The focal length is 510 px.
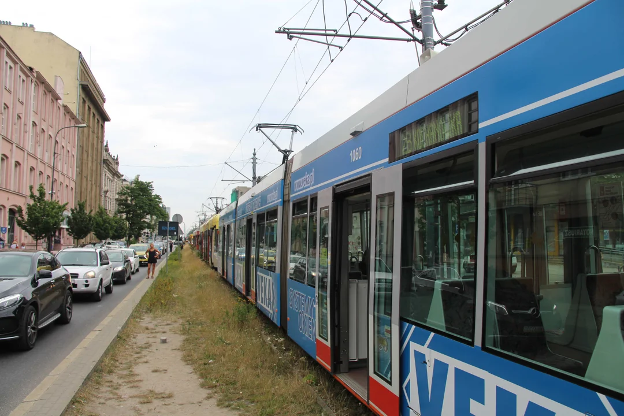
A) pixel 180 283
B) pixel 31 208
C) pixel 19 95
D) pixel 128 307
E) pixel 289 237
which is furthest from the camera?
pixel 19 95

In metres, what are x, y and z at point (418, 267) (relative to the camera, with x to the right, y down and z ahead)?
(0.80, 0.45, 3.85)

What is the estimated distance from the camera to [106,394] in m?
6.05

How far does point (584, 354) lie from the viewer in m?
2.38

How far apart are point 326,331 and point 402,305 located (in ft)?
7.02

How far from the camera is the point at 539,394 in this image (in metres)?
2.50

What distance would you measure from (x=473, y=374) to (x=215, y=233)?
24.5 meters

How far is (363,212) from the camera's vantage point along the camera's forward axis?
231 inches

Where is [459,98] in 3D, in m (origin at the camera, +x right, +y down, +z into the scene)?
(0.98, -0.73, 3.40)

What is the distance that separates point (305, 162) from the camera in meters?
7.54

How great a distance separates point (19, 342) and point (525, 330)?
8.34 meters

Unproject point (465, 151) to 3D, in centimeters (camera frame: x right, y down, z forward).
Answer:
(98, -36, 327)

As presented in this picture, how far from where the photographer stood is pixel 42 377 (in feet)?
22.9

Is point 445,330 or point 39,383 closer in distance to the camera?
point 445,330

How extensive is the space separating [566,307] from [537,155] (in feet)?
2.58

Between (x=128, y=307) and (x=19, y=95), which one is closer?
(x=128, y=307)

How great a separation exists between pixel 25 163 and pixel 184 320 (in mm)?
31907

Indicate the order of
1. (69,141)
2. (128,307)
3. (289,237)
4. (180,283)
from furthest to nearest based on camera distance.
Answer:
1. (69,141)
2. (180,283)
3. (128,307)
4. (289,237)

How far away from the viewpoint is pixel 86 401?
568cm

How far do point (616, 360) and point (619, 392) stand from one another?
0.15m

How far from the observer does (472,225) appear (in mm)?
3193

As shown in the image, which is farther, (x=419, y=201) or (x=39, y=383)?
(x=39, y=383)

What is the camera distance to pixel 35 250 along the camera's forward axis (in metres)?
9.92
